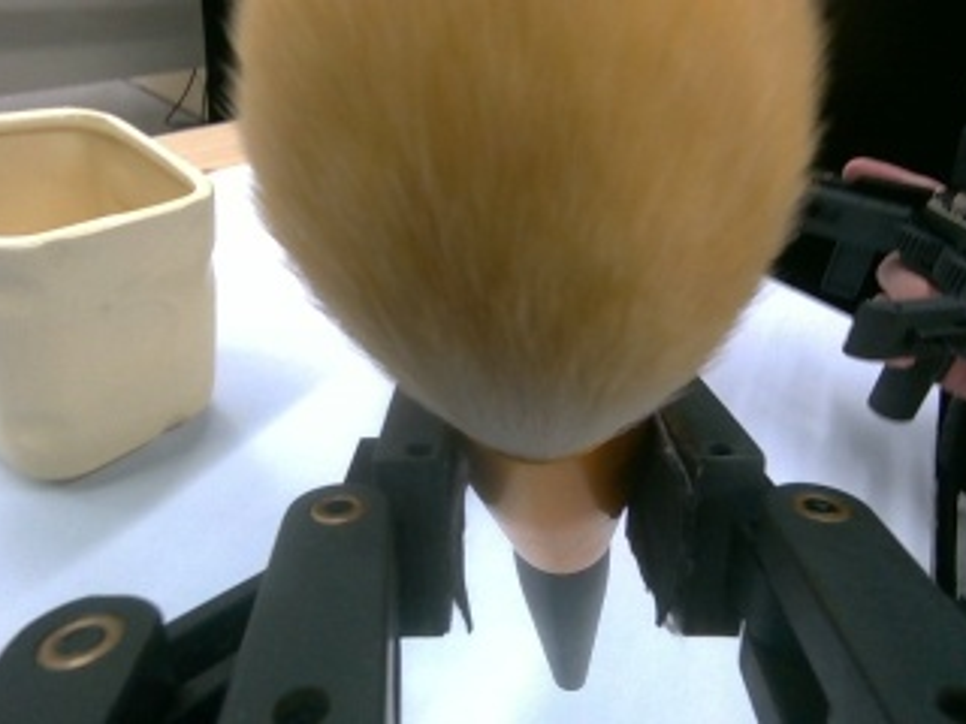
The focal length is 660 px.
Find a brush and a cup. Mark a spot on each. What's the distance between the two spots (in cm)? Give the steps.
Brush: at (529, 158), depth ≈ 4.6 cm
Cup: at (40, 209), depth ≈ 25.3 cm
Gap across the image ≈ 18.1 cm
Depth gap = 25.3 - 4.6 = 20.7 cm
Distance = √(gap across the image² + depth gap²) = √(18.1² + 20.7²) = 27.5 cm
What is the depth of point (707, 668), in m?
0.26
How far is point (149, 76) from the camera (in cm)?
162.1
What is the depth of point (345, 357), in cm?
34.5
